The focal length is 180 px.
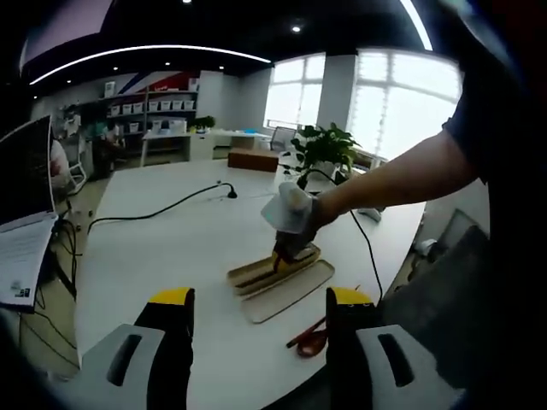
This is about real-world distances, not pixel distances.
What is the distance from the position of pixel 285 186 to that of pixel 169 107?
17.701 feet

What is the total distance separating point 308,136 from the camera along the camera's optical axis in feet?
3.428

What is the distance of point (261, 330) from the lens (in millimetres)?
252

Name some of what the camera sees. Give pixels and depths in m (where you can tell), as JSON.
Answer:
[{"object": "case", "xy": [261, 275], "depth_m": 0.360}, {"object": "laptop", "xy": [20, 231]}]

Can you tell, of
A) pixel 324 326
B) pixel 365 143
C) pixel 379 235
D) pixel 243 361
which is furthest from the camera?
pixel 365 143

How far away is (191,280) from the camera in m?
0.322

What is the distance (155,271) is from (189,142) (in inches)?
116.46

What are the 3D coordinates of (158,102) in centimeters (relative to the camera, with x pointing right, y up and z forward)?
(-300.0, 289.3, 378.9)

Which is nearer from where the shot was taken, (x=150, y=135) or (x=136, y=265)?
(x=136, y=265)

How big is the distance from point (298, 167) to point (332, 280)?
2.386 ft

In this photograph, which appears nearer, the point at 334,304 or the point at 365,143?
the point at 334,304

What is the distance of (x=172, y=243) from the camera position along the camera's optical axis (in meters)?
0.404

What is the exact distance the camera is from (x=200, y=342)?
0.210 metres

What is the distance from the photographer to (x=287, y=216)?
263mm

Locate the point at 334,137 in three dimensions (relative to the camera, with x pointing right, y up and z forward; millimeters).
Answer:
(415, 421, 987)

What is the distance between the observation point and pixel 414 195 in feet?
0.694

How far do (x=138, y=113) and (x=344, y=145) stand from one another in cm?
531.8

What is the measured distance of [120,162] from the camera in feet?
11.087
